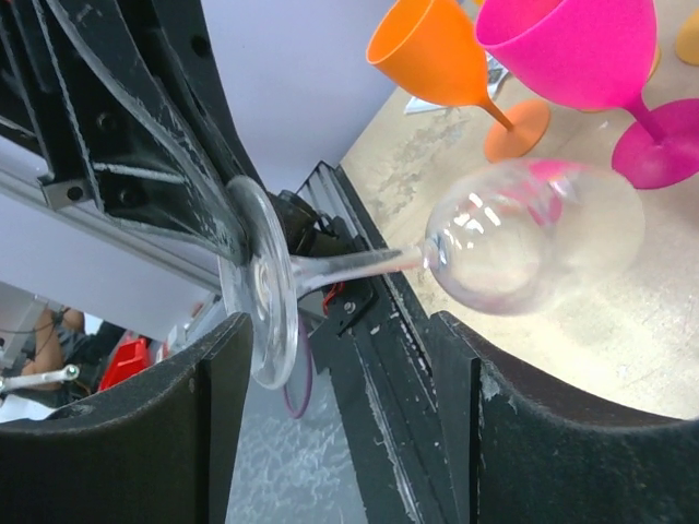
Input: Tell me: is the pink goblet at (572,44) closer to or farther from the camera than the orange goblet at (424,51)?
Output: closer
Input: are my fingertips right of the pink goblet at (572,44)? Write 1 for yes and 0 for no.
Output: 0
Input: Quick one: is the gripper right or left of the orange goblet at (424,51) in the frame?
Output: left
